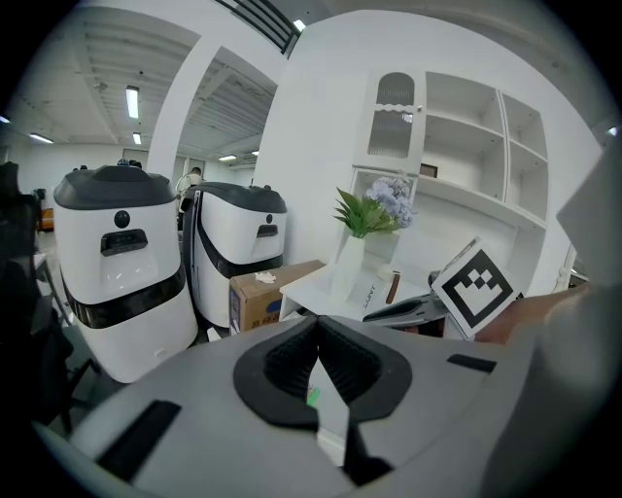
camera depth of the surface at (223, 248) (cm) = 65.0
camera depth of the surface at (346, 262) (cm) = 41.1
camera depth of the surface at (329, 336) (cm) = 8.9
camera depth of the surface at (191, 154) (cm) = 347.0
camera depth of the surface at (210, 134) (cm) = 264.9
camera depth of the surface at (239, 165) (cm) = 432.8
